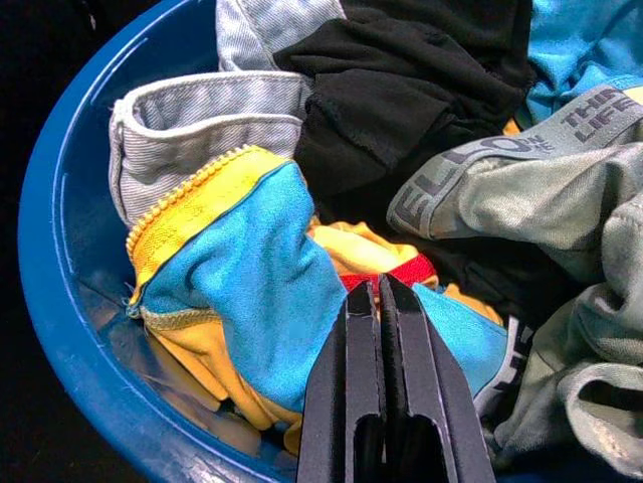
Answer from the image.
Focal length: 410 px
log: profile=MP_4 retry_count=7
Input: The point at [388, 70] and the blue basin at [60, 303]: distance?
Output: 154mm.
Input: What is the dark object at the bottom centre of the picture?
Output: A robot gripper
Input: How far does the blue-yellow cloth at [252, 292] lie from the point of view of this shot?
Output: 133mm.
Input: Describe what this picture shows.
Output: A round blue tub holds a jumbled pile of clothes in blue, yellow, black, grey and faded denim. A dark gripper reaches in from the bottom of the picture towards the pile. The area outside the tub on the left is very dark.
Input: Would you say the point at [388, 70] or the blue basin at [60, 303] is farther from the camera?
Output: The point at [388, 70].
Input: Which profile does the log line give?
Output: The log line gives the profile as MP_4.
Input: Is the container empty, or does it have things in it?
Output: It has clothes in it
